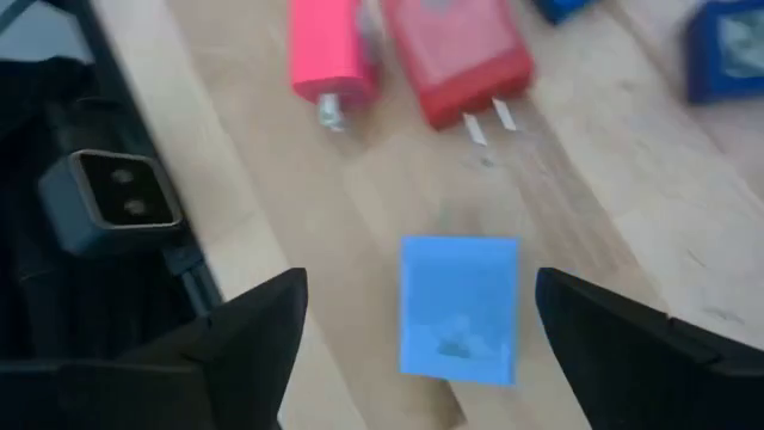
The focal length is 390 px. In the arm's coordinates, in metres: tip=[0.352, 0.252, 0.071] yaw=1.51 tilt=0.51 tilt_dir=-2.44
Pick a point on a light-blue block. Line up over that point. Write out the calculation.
Light-blue block: at (457, 269)
Where the gripper would land: (448, 267)
Offset right in the picture ~ 0.003 m
Offset up in the picture ~ -0.001 m
Picture right, in the arm's axes = (cos(yaw), sin(yaw)) = (cos(1.51), sin(1.51)) = (0.061, 0.998)
Picture up, in the arm's axes = (-sin(yaw), cos(yaw)) = (-0.998, 0.061)
Move = offset right * picture right + offset up * picture up = 0.003 * (0.061, 0.998) + (-0.001) * (-0.998, 0.061) = (0.001, 0.003) m
Target = tip + move = (0.352, 0.252) + (0.001, 0.003) = (0.353, 0.255) m
Distance to move = sqrt(0.001**2 + 0.003**2) = 0.003 m
Lined up to begin with (within 0.02 m)? 0.003 < 0.02, so yes
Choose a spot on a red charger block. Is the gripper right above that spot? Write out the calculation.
Red charger block: at (460, 45)
Where the gripper would land: (448, 267)
Offset right in the picture ~ 0.004 m
Offset up in the picture ~ 0.083 m
Picture right, in the arm's axes = (cos(yaw), sin(yaw)) = (cos(1.51), sin(1.51)) = (0.061, 0.998)
Picture up, in the arm's axes = (-sin(yaw), cos(yaw)) = (-0.998, 0.061)
Move = offset right * picture right + offset up * picture up = 0.004 * (0.061, 0.998) + 0.083 * (-0.998, 0.061) = (-0.083, 0.009) m
Target = tip + move = (0.352, 0.252) + (-0.083, 0.009) = (0.269, 0.261) m
Distance to move = sqrt((-0.083)**2 + 0.009**2) = 0.083 m
Lined up (within 0.02 m)? 0.083 >= 0.02, so no
